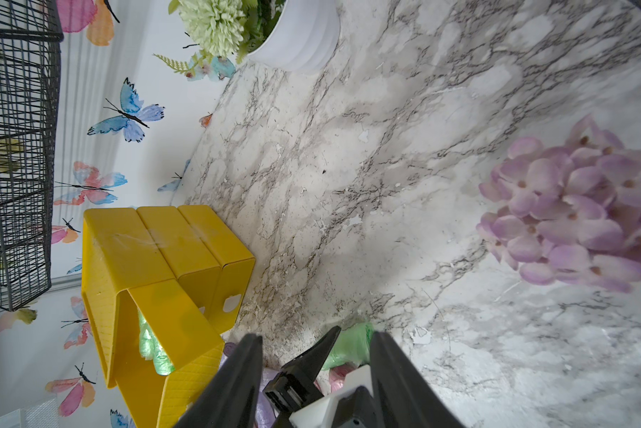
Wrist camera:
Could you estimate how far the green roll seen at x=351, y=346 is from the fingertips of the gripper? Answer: The fingertips are 11.3 inches from the green roll seen at x=351, y=346.
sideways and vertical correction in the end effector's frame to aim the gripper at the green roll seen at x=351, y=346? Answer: In the gripper frame, pointing the fingers straight at the green roll seen at x=351, y=346 calls for a shift of 2.3 inches right and 9.0 inches down.
